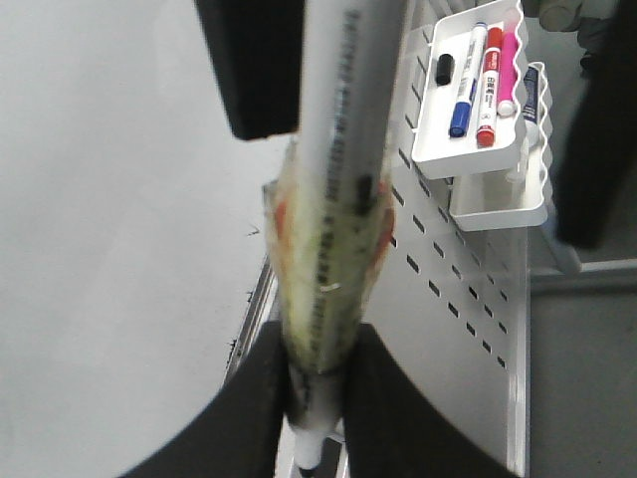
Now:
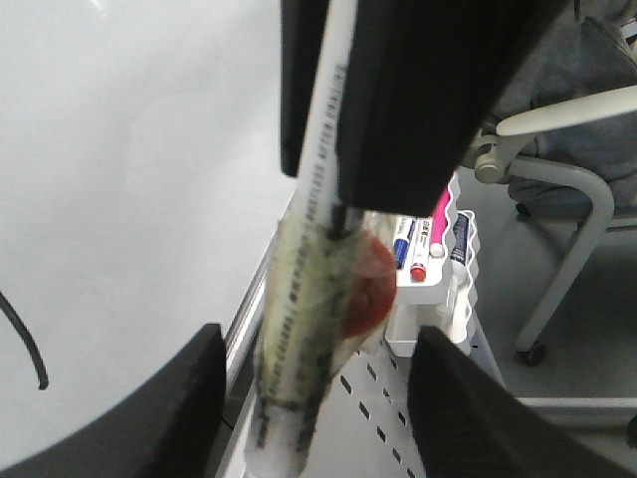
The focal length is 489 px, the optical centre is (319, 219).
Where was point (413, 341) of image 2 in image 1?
[481, 213]
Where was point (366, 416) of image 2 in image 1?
[437, 294]
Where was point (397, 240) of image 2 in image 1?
[457, 104]
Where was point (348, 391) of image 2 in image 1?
[416, 271]
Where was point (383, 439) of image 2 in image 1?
[456, 314]
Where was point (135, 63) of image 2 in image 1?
out of view
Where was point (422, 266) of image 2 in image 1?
[490, 128]
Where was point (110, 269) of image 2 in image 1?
[135, 155]
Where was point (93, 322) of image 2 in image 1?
[126, 215]
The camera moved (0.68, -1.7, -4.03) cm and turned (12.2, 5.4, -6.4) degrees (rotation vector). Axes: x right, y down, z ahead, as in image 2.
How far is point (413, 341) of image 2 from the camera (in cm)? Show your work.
In image 1: (481, 213)
Lens distortion: small
Corrected for the turn = (481, 213) rotated by (-12.2, -5.4, 6.4) degrees = (428, 333)
Parallax in x = 428 - 413 = 15 px
Pixels from centre = 428 - 319 = 109 px
Depth = (focal length * move right - pixels from centre * move ahead) / parallax = (489 * 0.68 - 109 * (-4.03)) / 15 = (332.52 - (-439.27)) / 15 = 771.79 / 15 = 51.5 cm
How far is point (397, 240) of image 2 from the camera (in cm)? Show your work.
In image 1: (457, 104)
Lens distortion: small
Corrected for the turn = (457, 104) rotated by (-12.2, -5.4, 6.4) degrees = (411, 224)
Parallax in y = 224 - 240 = -16 px
Pixels from centre = 224 - 219 = 5 px
Depth = (focal length * move down - pixels from centre * move ahead) / parallax = (489 * (-1.7) - 5 * (-4.03)) / (-16) = (-831.3 - (-20.15)) / (-16) = -811.15 / (-16) = 50.7 cm
